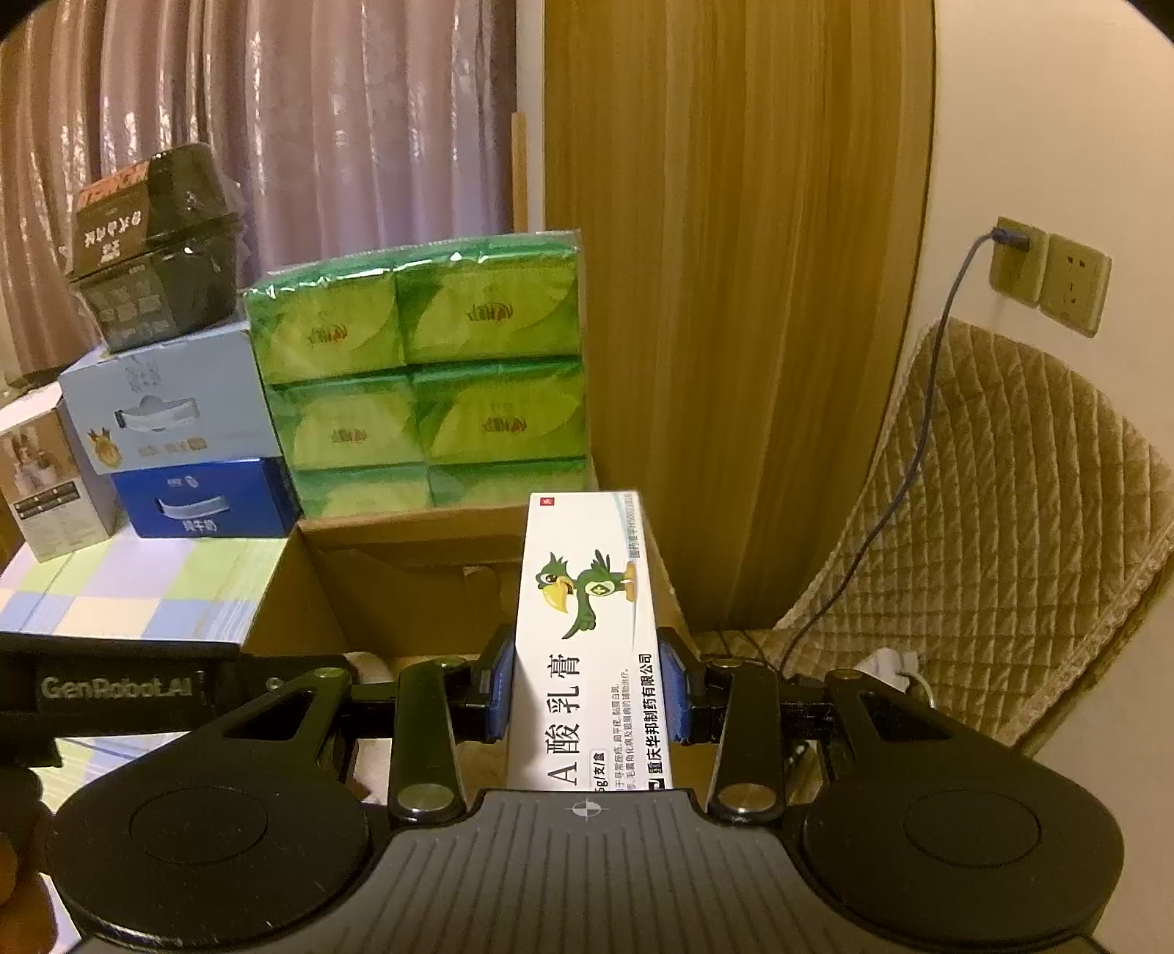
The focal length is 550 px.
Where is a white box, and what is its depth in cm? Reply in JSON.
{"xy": [588, 726], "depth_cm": 11.5}
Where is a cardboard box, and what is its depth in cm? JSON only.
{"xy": [185, 398], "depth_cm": 40.2}
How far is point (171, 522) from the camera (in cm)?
47.8
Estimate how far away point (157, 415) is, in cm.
40.5
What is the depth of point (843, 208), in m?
0.56
